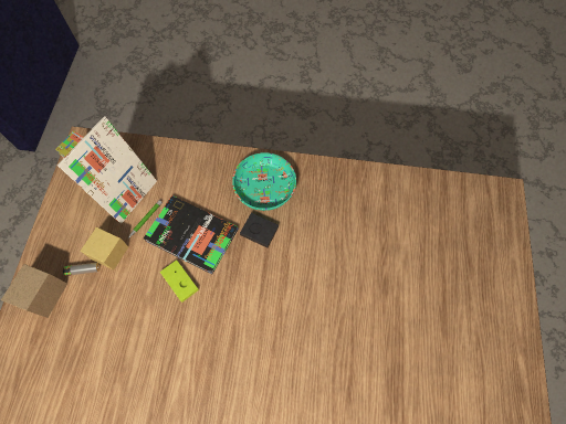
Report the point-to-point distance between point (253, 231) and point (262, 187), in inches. 4.6 in
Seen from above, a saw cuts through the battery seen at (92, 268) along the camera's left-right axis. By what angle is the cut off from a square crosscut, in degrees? 80 deg
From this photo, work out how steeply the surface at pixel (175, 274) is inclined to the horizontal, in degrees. 0 deg
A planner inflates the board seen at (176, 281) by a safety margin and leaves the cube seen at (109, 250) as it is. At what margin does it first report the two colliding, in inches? 3.8 in
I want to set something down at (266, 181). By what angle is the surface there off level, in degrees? 0 deg
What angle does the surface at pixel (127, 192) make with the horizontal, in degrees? 74 deg
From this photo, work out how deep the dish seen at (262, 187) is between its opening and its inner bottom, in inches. 1.1 in
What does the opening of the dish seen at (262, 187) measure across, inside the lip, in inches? 5.6 in
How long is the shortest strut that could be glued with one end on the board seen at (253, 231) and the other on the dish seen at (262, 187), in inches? 0.4 in
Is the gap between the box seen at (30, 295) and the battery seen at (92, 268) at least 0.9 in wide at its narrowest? no
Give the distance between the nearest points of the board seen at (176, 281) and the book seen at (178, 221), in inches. 0.3 in
